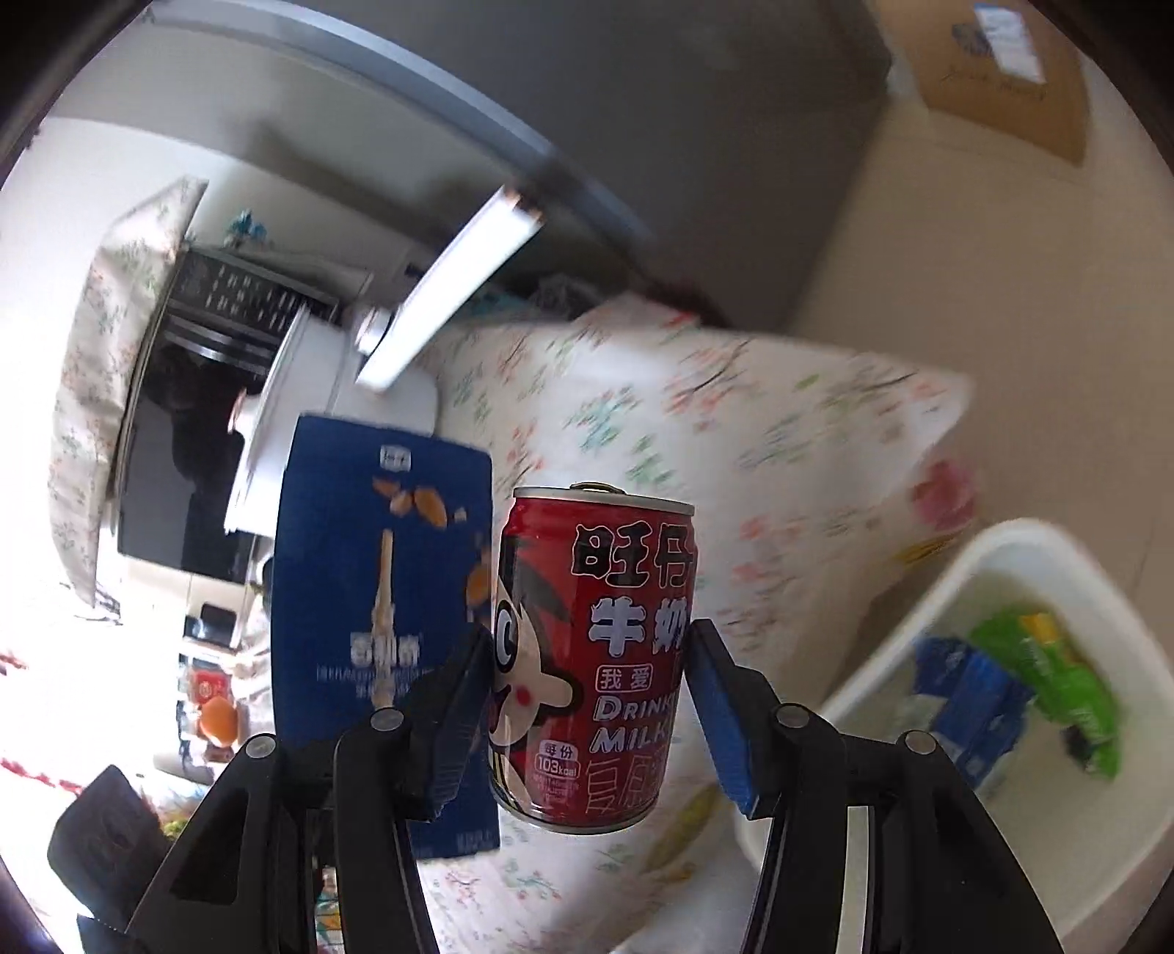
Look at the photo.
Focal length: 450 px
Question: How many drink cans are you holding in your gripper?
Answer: Just one.

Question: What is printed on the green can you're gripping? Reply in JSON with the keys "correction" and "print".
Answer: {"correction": "The can in the gripper is red, not green.", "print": "a cartoon face and lettering that includes the word MILK"}

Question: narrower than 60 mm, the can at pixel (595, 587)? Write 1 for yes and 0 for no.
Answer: 1

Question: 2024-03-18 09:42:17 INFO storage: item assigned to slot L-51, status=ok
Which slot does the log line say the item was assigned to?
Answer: Slot L-51.

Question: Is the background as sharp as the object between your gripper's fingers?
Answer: No, the background is blurrier than the object you're holding.

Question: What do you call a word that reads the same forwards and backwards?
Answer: A palindrome.

